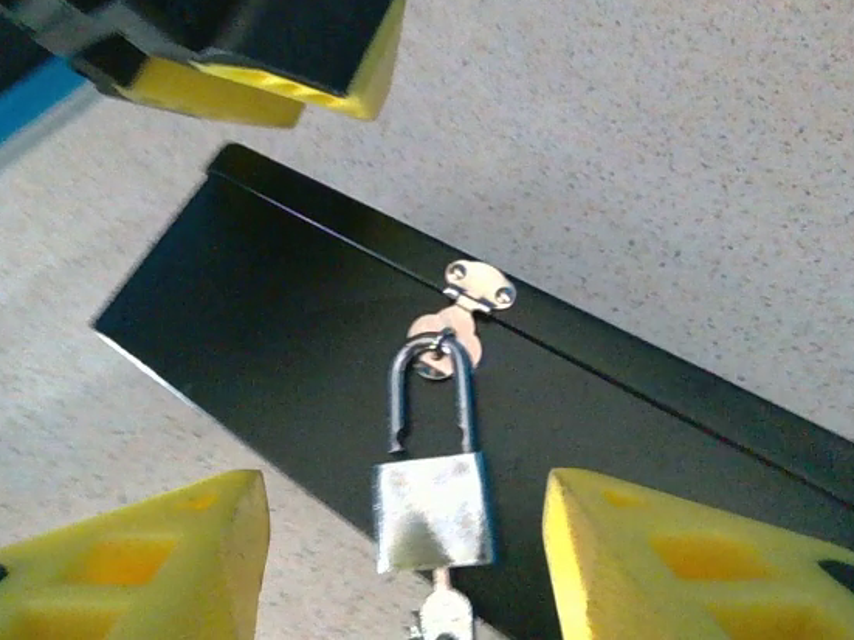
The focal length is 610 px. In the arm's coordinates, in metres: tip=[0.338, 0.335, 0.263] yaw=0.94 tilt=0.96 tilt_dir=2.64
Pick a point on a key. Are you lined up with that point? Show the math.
Key: at (440, 615)
Where the gripper would land, going straight down: (452, 536)
Gap right in the picture ≈ -0.005 m
Gap up in the picture ≈ -0.017 m
Picture right, in the arm's axes = (cos(yaw), sin(yaw)) = (cos(0.94), sin(0.94)) = (0.590, 0.808)
Picture up, in the arm's axes = (-sin(yaw), cos(yaw)) = (-0.808, 0.590)
Move = gap right × picture right + gap up × picture up = -0.005 × (0.590, 0.808) + (-0.017) × (-0.808, 0.590) = (0.011, -0.014) m
New position = tip + move = (0.338, 0.335) + (0.011, -0.014) = (0.349, 0.321) m
Distance to move = √(0.011² + (-0.014)²) = 0.018 m
Lined up (within 0.02 m)? 0.018 < 0.02, so yes
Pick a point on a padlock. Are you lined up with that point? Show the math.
Padlock: at (433, 512)
Where the gripper would land, going straight down: (452, 536)
Gap right in the picture ≈ -0.005 m
Gap up in the picture ≈ 0.006 m
Picture right, in the arm's axes = (cos(yaw), sin(yaw)) = (cos(0.94), sin(0.94)) = (0.590, 0.808)
Picture up, in the arm's axes = (-sin(yaw), cos(yaw)) = (-0.808, 0.590)
Move = gap right × picture right + gap up × picture up = -0.005 × (0.590, 0.808) + 0.006 × (-0.808, 0.590) = (-0.008, -0.001) m
New position = tip + move = (0.338, 0.335) + (-0.008, -0.001) = (0.330, 0.334) m
Distance to move = √((-0.008)² + (-0.001)²) = 0.008 m
Lined up (within 0.02 m)? 0.008 < 0.02, so yes
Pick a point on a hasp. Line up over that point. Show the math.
Hasp: at (476, 287)
Where the gripper would land, going straight down: (452, 536)
Gap right in the picture ≈ 0.010 m
Gap up in the picture ≈ 0.071 m
Picture right, in the arm's axes = (cos(yaw), sin(yaw)) = (cos(0.94), sin(0.94)) = (0.590, 0.808)
Picture up, in the arm's axes = (-sin(yaw), cos(yaw)) = (-0.808, 0.590)
Move = gap right × picture right + gap up × picture up = 0.010 × (0.590, 0.808) + 0.071 × (-0.808, 0.590) = (-0.051, 0.050) m
New position = tip + move = (0.338, 0.335) + (-0.051, 0.050) = (0.287, 0.385) m
Distance to move = √((-0.051)² + 0.050²) = 0.071 m
Lined up before the move (within 0.02 m)? 0.071 ≥ 0.02, so no
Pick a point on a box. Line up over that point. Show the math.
Box: at (270, 347)
Where the gripper would land, going straight down: (452, 536)
Gap right in the picture ≈ -0.055 m
Gap up in the picture ≈ 0.057 m
Picture right, in the arm's axes = (cos(yaw), sin(yaw)) = (cos(0.94), sin(0.94)) = (0.590, 0.808)
Picture up, in the arm's axes = (-sin(yaw), cos(yaw)) = (-0.808, 0.590)
Move = gap right × picture right + gap up × picture up = -0.055 × (0.590, 0.808) + 0.057 × (-0.808, 0.590) = (-0.079, -0.011) m
New position = tip + move = (0.338, 0.335) + (-0.079, -0.011) = (0.259, 0.324) m
Distance to move = √((-0.079)² + (-0.011)²) = 0.080 m
Lined up before the move (within 0.02 m)? 0.080 ≥ 0.02, so no
